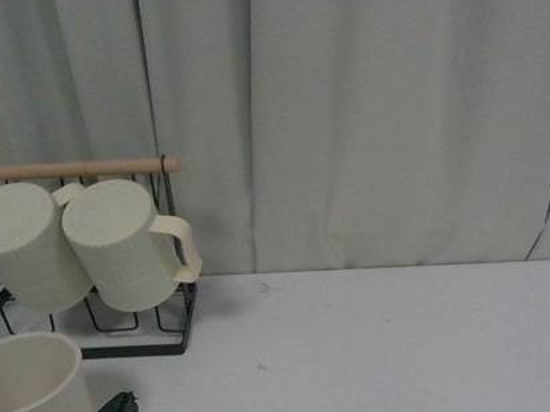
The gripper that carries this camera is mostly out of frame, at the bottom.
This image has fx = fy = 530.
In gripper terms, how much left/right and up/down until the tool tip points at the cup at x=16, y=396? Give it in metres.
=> left 0.225 m, down 0.223 m
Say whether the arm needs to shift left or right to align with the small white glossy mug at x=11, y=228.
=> left
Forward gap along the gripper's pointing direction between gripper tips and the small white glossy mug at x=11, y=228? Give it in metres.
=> 0.306 m
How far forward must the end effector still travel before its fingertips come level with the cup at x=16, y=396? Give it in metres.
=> 0.237 m
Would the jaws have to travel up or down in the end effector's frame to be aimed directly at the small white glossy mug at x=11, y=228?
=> down
